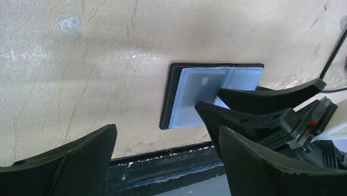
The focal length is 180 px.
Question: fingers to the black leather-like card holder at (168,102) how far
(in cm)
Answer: 8.4 centimeters

